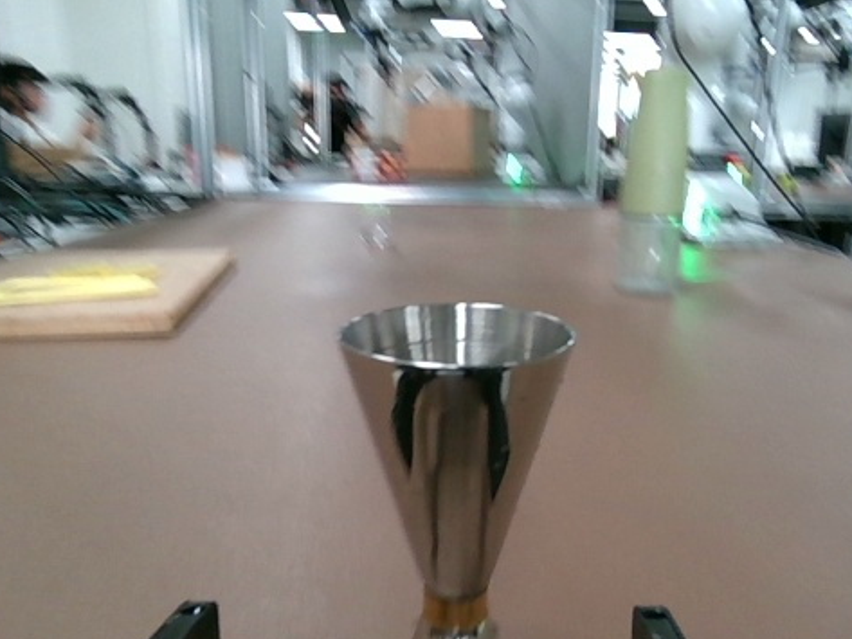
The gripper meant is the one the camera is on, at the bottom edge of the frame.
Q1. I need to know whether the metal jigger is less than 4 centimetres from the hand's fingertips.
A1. Nope.

